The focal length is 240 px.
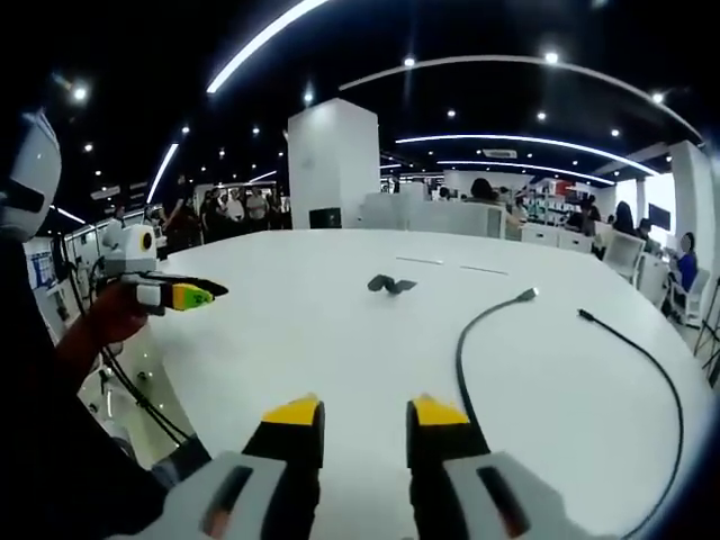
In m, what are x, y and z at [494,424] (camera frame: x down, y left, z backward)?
(0.105, -0.099, -0.134)

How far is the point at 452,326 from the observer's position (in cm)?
27.9

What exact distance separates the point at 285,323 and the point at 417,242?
0.68m

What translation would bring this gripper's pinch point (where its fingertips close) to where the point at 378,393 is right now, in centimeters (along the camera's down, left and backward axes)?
(3.6, -0.2, -5.6)

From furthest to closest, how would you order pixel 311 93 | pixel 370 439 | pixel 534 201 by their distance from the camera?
pixel 534 201 → pixel 311 93 → pixel 370 439

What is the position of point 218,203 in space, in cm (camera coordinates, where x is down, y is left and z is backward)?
(-185.6, 328.0, -443.3)

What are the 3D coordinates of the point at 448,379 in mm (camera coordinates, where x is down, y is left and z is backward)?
(86, -77, -191)

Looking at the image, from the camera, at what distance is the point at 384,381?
0.646 ft

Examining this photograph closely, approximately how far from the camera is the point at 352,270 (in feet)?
1.78

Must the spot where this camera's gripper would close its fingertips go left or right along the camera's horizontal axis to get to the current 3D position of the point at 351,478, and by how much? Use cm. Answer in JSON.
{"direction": "left", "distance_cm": 1.8}

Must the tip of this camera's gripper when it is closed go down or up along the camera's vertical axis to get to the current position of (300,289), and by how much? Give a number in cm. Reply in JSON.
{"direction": "up", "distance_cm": 4.5}

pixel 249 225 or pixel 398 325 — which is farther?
pixel 249 225

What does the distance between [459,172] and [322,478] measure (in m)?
6.55

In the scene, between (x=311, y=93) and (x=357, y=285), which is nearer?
(x=357, y=285)

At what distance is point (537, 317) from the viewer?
0.28 m

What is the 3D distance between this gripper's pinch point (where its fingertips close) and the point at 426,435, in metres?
0.06

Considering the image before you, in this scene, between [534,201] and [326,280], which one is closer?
[326,280]

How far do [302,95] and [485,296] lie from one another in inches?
134.64

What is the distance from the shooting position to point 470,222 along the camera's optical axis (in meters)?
1.12

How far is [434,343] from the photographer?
24.8cm

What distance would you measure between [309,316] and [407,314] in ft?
0.45

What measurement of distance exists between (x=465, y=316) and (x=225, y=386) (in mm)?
303

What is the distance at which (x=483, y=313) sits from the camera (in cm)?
30.0

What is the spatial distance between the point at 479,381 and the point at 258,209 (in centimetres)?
608.9

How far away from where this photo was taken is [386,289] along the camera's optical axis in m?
0.41

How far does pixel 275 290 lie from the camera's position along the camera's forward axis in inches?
17.33

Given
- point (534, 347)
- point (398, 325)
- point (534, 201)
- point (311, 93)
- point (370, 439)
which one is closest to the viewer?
point (370, 439)
